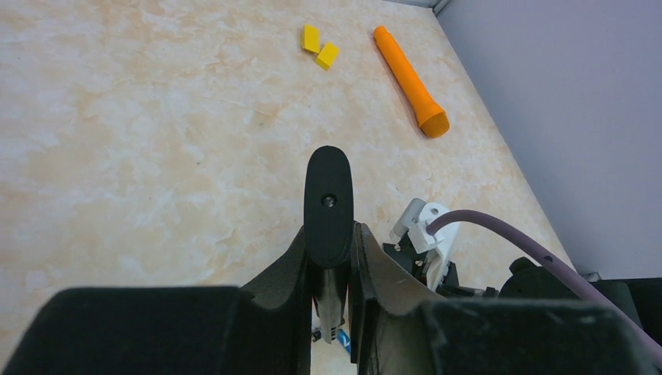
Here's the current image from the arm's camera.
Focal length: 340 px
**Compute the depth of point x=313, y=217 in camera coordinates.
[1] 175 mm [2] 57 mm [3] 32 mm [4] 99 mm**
4

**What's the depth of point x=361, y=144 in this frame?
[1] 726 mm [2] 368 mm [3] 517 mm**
3

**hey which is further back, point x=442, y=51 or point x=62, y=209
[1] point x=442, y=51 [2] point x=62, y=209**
1

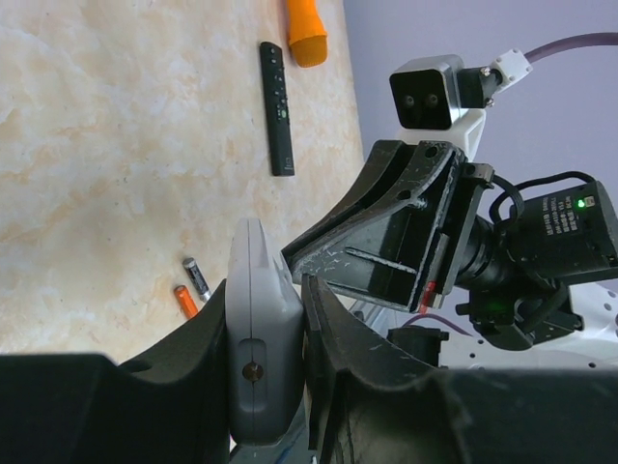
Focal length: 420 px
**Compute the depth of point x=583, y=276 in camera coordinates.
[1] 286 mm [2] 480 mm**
1

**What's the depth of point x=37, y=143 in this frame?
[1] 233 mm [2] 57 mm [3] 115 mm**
1

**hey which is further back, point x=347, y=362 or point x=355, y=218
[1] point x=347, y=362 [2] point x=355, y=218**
2

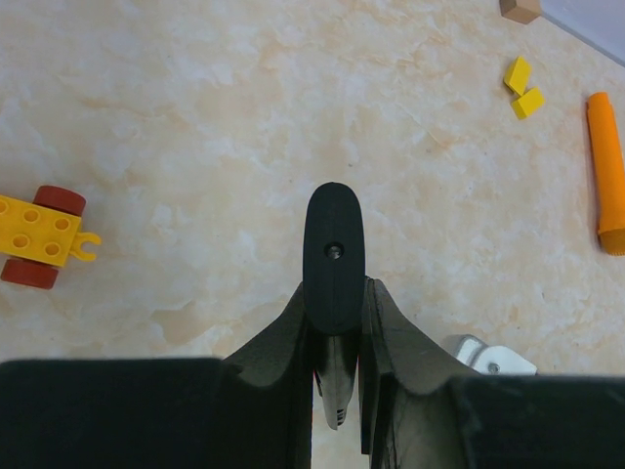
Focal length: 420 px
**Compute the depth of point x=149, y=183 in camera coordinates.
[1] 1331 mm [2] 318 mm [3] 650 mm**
2

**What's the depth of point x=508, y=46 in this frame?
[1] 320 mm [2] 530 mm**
2

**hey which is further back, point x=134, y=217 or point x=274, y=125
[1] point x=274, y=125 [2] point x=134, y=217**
1

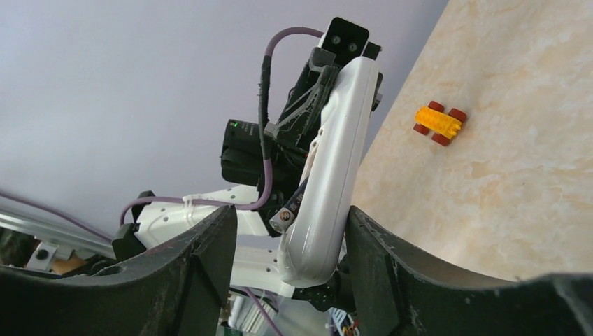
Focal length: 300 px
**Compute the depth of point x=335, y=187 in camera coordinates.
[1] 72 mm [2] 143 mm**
2

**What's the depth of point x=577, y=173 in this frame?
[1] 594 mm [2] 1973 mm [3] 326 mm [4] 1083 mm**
3

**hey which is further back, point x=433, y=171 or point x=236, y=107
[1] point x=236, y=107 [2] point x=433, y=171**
1

